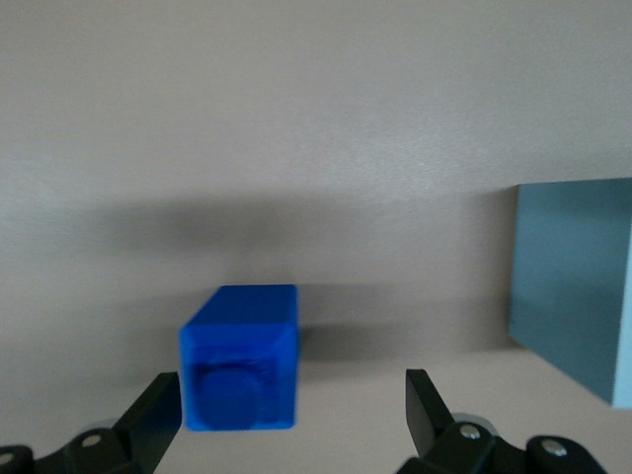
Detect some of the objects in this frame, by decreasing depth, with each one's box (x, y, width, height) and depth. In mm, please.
- blue block: [509, 179, 123, 229]; 166 mm
- blue block: [180, 285, 118, 146]; 145 mm

